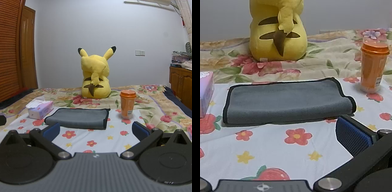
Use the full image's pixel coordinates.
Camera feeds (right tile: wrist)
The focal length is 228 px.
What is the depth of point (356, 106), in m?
0.486
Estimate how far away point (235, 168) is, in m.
0.355
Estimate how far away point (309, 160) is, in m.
0.366
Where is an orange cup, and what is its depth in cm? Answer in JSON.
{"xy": [374, 67], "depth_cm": 55.1}
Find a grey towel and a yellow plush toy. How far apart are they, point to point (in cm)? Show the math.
Grey towel: pixel (287, 102), depth ≈ 53.0 cm
Yellow plush toy: pixel (277, 18), depth ≈ 85.0 cm
Offset across the image ≈ 26.4 cm
Depth offset = 85.0 - 53.0 = 32.0 cm
Straight-line distance = sqrt(offset across the image^2 + depth offset^2) = sqrt(26.4^2 + 32.0^2) = 41.5 cm
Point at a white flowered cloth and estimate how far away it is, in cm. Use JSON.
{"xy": [271, 143], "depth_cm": 41.3}
